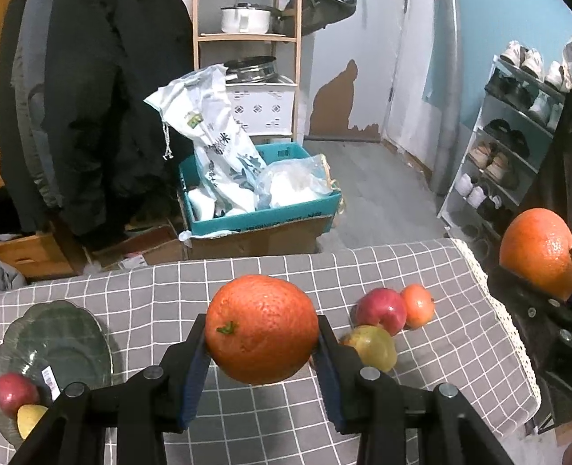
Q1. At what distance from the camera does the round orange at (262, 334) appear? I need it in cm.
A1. Approx. 8.6 cm.

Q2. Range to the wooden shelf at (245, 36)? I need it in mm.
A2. Approx. 607 mm.

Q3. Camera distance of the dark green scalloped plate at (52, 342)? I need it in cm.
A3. Approx. 27.1 cm.

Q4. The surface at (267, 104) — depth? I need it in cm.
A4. Approx. 72.1 cm.

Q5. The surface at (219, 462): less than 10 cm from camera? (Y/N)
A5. N.

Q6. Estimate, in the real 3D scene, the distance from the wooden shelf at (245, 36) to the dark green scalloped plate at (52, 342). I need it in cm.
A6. Approx. 82.5 cm.

